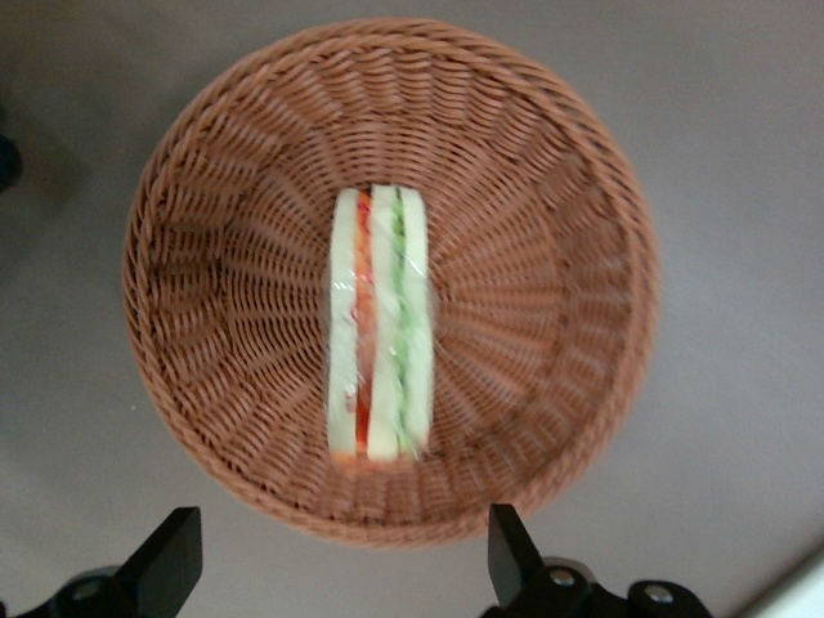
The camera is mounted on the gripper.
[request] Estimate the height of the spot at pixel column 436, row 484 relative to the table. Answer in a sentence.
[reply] Its height is 3.2 cm.
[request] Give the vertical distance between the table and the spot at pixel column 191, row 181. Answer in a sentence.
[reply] It's 4.4 cm up.
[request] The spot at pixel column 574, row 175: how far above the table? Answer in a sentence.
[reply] It's 4.2 cm up.
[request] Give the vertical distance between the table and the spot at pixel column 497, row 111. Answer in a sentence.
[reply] Its height is 3.6 cm.
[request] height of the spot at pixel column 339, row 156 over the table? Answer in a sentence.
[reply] Its height is 1.8 cm.
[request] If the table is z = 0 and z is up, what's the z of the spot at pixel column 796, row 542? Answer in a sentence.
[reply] Its height is 0.0 cm.
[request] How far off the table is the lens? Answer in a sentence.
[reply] It's 31.9 cm up.
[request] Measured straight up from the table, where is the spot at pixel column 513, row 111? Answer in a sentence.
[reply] Its height is 4.2 cm.
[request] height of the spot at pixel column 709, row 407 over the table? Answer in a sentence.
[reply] It's 0.0 cm up.
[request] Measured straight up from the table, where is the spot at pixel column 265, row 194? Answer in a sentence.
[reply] It's 1.7 cm up.
